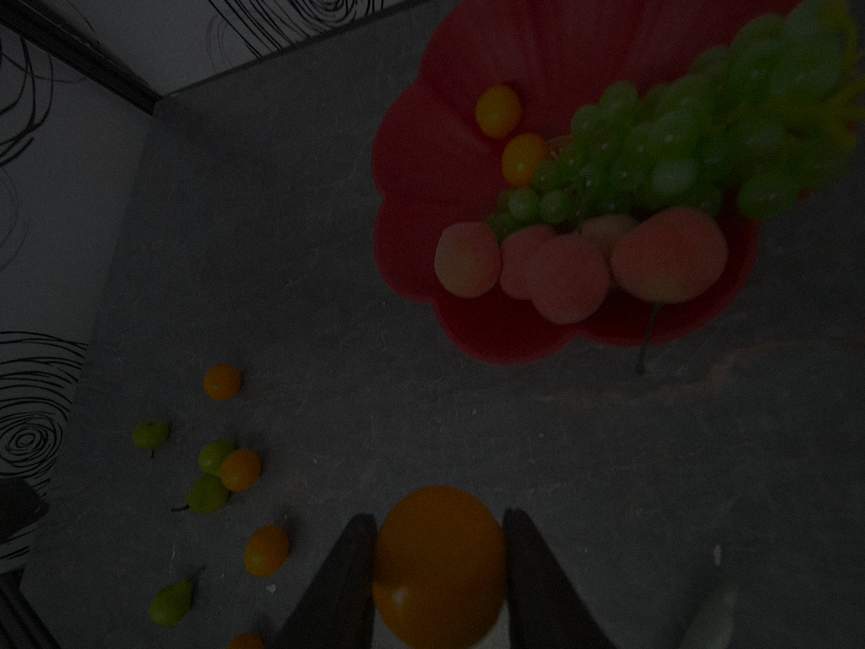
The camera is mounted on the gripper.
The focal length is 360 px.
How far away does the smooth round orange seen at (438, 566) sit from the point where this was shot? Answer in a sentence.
The smooth round orange seen at (438, 566) is at a depth of 3.0 inches.
